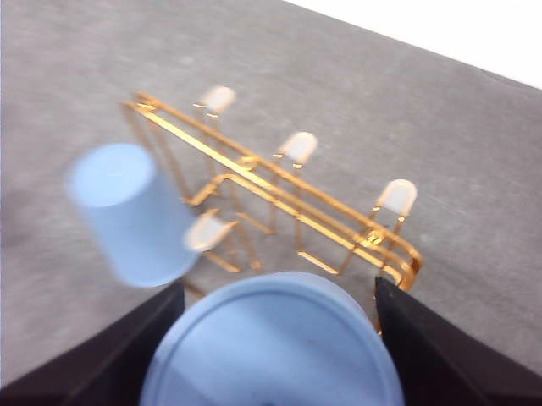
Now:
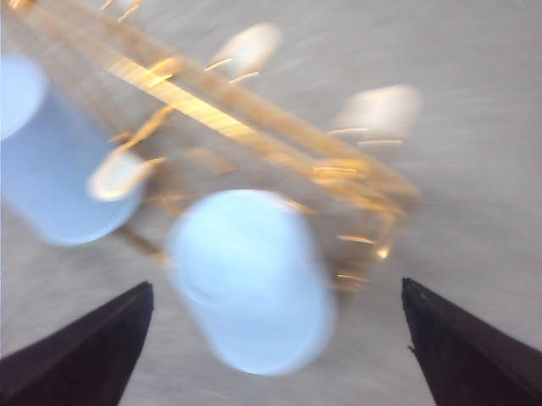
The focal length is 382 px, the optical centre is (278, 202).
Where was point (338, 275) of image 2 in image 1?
hidden
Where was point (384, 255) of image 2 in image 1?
hidden
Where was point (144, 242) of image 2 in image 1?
[199, 291]
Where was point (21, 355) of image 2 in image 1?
on the gripper
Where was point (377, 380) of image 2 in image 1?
out of view
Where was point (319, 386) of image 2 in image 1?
out of view
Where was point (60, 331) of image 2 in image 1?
on the gripper
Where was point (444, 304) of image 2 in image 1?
on the gripper
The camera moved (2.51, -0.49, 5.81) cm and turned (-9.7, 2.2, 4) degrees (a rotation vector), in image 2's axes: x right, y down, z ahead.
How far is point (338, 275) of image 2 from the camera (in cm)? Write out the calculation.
In image 1: hidden, so can't triangulate
Depth by eye ≈ 30.2 cm
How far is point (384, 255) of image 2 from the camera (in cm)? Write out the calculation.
In image 1: hidden, so can't triangulate
Depth by eye ≈ 30.7 cm
